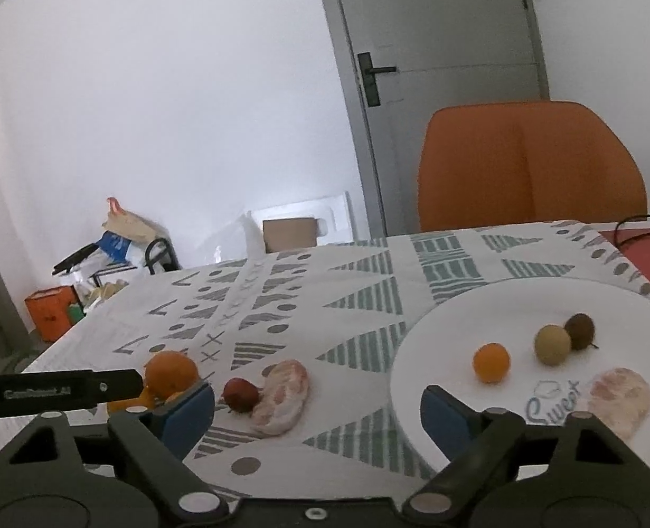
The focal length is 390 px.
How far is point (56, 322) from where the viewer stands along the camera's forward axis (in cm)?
205.3

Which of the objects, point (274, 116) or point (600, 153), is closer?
point (600, 153)

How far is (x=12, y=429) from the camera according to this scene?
0.27m

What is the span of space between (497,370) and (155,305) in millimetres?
411

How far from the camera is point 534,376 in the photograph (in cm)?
22.3

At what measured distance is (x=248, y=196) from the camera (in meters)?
1.78

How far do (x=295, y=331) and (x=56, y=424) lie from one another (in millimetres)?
269

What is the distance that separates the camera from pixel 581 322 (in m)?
0.23

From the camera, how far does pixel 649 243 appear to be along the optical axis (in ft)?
1.20

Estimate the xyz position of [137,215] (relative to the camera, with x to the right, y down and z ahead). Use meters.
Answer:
(-0.971, -0.268, 1.887)

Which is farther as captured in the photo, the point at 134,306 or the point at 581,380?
the point at 134,306

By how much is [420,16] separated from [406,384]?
5.335 ft

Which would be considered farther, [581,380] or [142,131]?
[142,131]

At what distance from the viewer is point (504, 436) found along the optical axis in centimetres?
7.4

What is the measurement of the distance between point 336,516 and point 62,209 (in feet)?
8.06

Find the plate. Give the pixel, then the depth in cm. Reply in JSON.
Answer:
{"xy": [437, 337], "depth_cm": 24.6}

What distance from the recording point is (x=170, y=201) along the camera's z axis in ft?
6.03

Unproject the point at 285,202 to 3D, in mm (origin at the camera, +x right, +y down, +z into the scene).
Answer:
(-177, -278, 1763)
